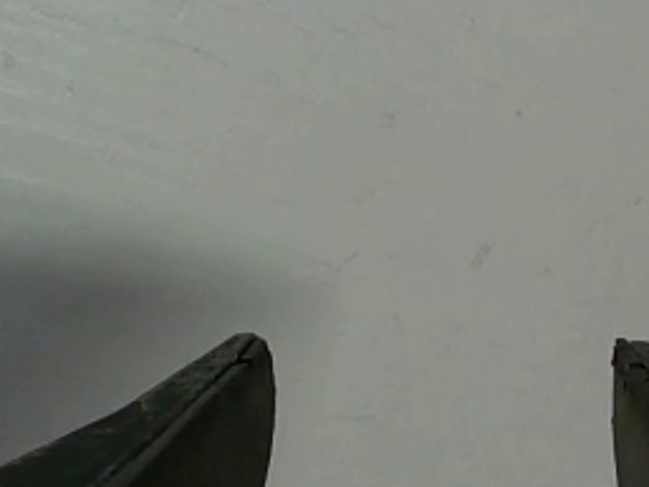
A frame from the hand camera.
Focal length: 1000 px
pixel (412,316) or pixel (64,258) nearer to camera pixel (64,258)
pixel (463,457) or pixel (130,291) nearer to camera pixel (130,291)
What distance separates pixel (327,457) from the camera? Depth: 24.6 centimetres.
